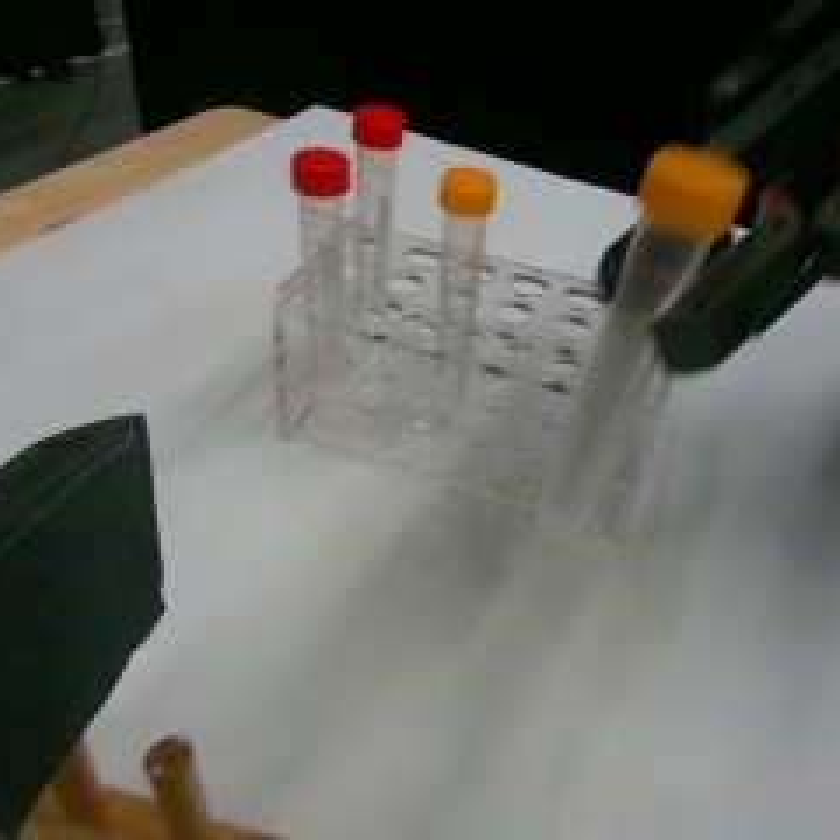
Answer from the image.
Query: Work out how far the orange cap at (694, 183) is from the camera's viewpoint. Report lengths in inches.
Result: 6.0 inches.
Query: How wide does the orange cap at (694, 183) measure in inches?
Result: 0.8 inches.
